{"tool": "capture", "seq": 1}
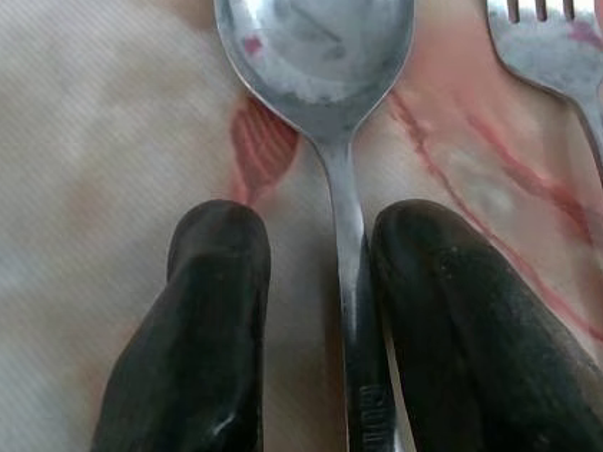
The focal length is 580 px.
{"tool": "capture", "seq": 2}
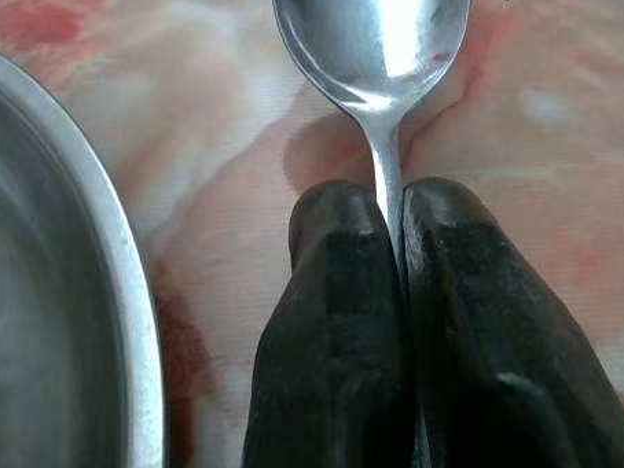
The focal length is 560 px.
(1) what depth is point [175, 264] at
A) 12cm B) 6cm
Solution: A
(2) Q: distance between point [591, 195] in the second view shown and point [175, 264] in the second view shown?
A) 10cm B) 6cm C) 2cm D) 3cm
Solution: A
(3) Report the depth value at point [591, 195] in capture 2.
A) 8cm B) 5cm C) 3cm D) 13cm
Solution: D
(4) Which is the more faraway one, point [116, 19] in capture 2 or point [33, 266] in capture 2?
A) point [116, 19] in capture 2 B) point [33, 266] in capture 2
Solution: A
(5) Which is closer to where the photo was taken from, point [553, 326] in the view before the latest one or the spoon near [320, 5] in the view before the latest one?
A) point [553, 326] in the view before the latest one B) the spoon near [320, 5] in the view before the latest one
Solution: A
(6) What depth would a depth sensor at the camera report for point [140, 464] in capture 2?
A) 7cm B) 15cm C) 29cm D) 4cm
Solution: A
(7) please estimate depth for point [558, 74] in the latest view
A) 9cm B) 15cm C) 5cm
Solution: B
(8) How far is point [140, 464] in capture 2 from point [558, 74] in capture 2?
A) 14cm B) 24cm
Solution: A
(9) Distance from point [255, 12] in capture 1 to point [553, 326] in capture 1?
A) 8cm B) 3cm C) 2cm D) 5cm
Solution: A
